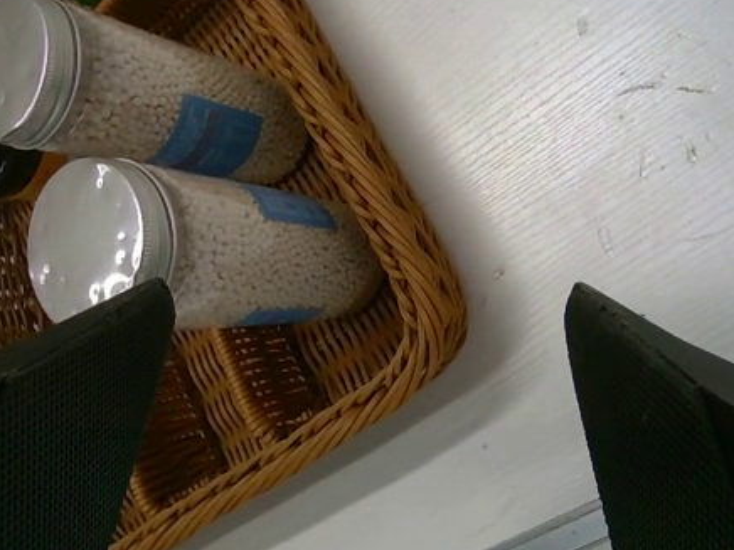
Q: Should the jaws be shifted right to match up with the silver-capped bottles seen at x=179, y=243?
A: nope
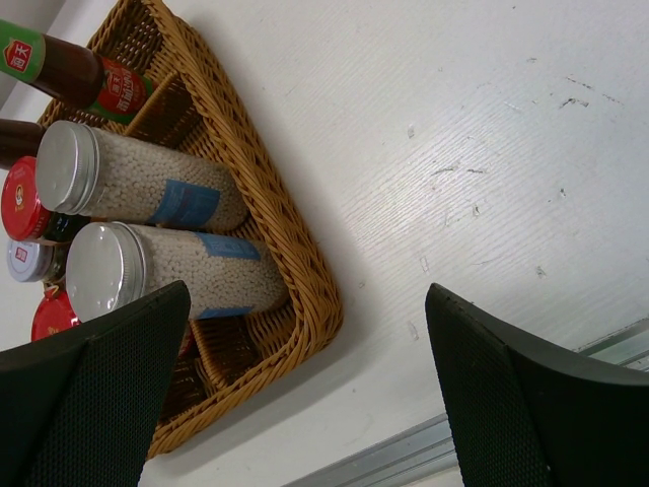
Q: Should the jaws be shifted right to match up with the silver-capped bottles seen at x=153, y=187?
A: nope
